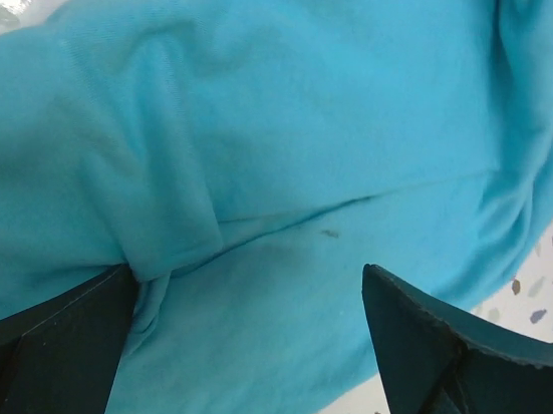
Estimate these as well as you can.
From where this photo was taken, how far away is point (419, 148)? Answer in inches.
7.6
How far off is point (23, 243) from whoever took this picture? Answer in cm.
11.8
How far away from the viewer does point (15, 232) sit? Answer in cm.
11.7
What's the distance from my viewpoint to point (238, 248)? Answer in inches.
6.5
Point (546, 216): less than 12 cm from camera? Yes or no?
no
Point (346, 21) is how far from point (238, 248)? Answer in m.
0.103
